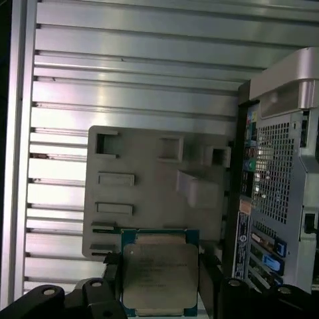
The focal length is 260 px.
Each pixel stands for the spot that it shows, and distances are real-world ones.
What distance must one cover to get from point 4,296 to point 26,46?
390mm

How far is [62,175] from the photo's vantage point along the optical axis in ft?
1.306

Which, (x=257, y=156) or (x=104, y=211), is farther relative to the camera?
(x=104, y=211)

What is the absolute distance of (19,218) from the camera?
0.393 meters

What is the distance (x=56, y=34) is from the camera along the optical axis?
1.272 feet

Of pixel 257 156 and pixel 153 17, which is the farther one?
pixel 153 17

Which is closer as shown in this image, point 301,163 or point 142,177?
point 301,163

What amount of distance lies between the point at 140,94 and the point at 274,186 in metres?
0.229

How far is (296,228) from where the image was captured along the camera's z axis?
26.5 cm

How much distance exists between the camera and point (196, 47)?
1.336ft

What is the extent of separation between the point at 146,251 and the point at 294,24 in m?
0.438

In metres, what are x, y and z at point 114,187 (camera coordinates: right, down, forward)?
(-0.068, 0.043, 0.397)

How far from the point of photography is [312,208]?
0.847ft

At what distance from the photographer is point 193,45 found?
40.7cm

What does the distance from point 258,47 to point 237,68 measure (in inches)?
1.81

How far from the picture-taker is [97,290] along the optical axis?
99mm

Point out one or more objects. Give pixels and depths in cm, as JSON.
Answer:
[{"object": "cpu", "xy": [159, 269], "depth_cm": 14.3}, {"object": "slatted aluminium table", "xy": [131, 66], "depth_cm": 40.0}, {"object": "grey plastic tray", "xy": [152, 178], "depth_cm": 40.3}]

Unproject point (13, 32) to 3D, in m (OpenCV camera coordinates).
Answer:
(-0.217, -0.190, 0.379)
